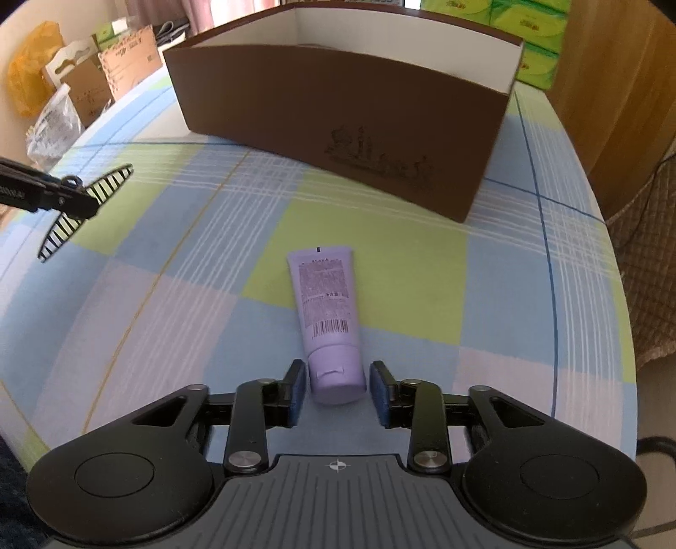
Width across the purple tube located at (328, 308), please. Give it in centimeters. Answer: 3 centimeters
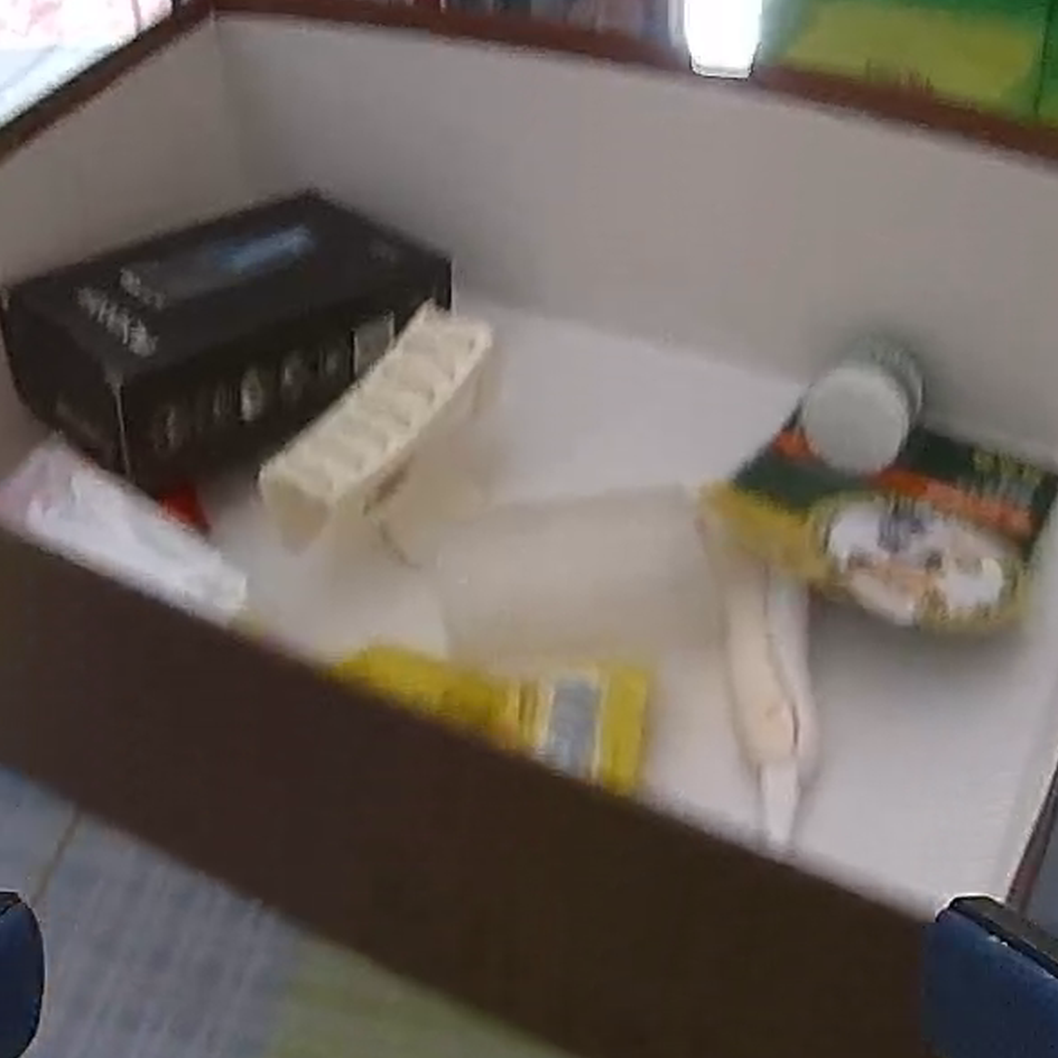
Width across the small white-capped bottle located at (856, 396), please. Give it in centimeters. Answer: 3 centimeters
